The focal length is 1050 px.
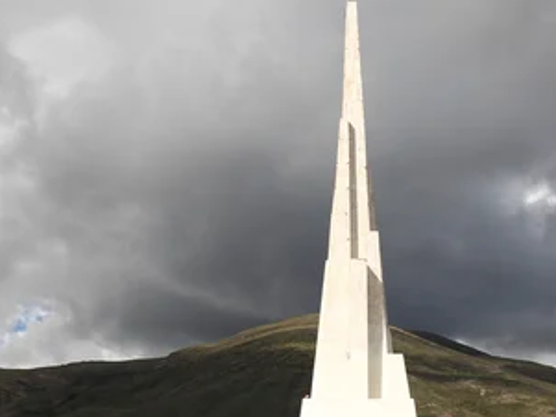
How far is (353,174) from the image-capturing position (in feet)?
149

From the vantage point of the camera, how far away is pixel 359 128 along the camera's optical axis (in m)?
46.3

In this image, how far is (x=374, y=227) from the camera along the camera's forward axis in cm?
4569

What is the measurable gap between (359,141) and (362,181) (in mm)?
1937

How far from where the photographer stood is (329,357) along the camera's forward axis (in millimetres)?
42496

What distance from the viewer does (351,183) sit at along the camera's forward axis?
4531 centimetres

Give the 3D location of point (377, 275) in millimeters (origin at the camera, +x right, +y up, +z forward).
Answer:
(4264, -2880, 44695)

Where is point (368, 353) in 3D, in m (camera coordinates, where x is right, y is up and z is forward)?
(3.71, -5.95, 42.86)

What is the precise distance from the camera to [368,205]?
1778 inches

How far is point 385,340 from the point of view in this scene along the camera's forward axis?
4380 cm

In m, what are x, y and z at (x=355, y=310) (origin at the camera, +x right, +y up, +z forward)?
(3.18, -4.20, 42.88)

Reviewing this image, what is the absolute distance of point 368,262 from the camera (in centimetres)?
4492

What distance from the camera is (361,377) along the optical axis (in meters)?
41.9
